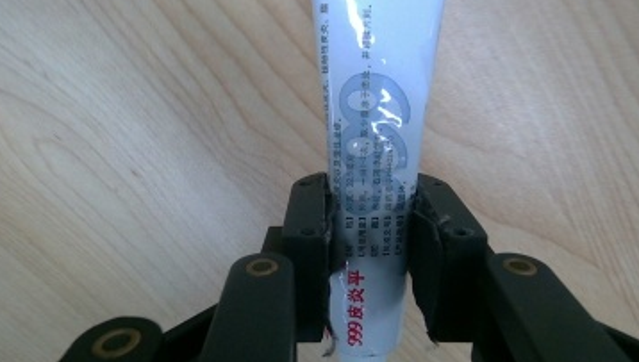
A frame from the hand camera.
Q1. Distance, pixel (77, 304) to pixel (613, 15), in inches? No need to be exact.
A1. ~9 in

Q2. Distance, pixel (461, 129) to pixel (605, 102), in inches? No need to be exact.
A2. ~2 in

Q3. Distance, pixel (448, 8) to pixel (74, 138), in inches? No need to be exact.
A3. ~5 in

